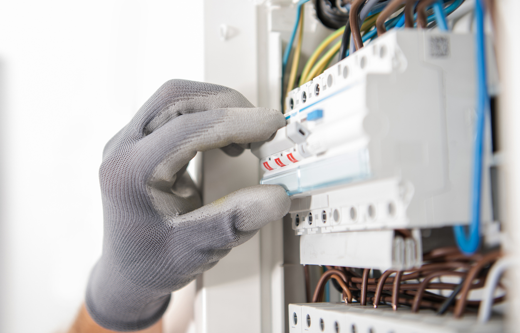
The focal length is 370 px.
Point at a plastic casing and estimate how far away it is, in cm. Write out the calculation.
Pixel: (382, 137)
Edges: (291, 208), (474, 68)
Apparent size = √((474 − 291)² + (208 − 68)²) = 230 px
Real size ≈ 13.0 cm
Depth = focal length × real size / apparent size = 370 × 13.0 / 230 = 20.9 cm
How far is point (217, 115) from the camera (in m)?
0.274
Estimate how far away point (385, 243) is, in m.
0.219
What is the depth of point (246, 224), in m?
0.274
